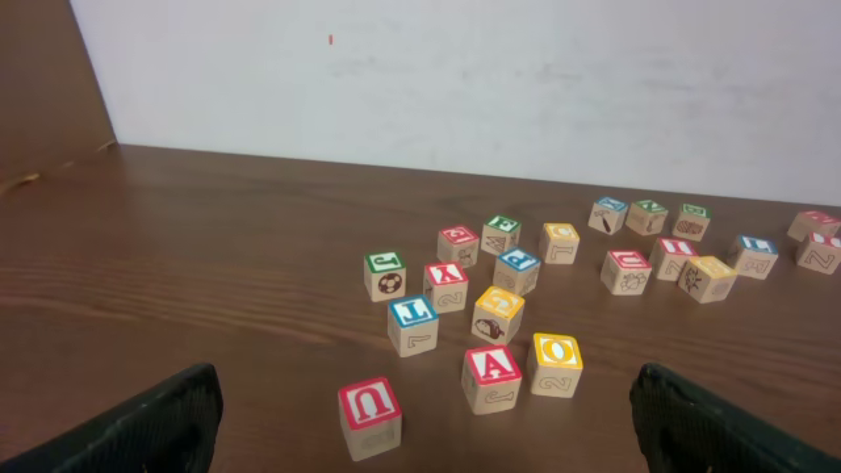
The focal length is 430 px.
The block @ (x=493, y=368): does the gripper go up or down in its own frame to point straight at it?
down
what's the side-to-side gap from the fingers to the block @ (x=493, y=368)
4.5 cm right
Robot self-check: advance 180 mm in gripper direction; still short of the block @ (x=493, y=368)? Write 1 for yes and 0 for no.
0
